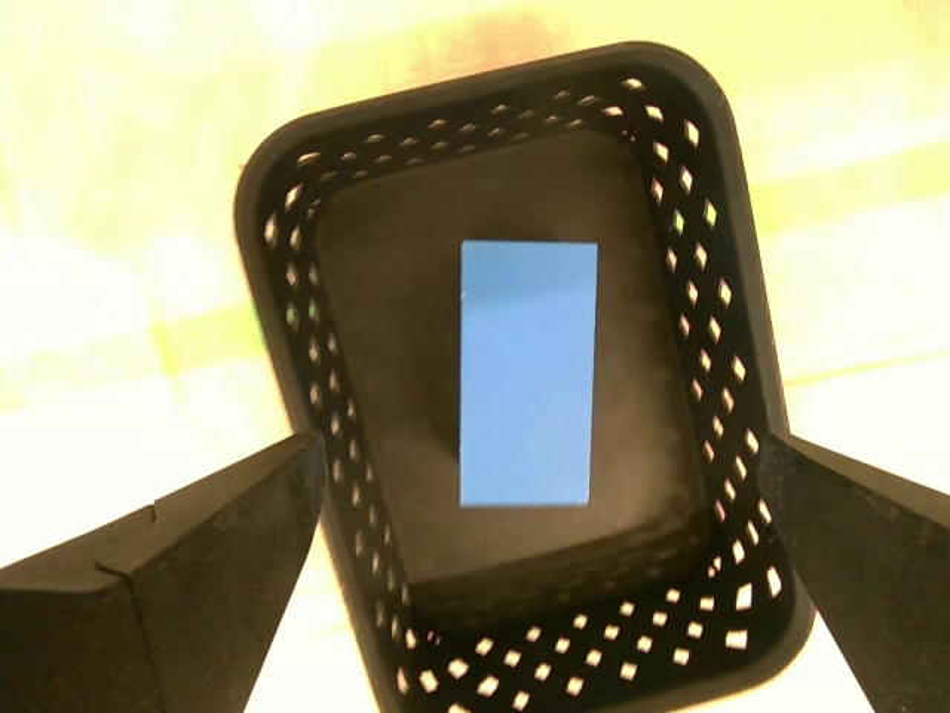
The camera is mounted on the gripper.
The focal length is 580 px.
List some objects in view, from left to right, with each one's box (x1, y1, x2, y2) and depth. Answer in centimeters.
black plastic basket: [236, 43, 812, 713]; 20.1 cm
blue rectangular block: [460, 241, 597, 507]; 17.2 cm

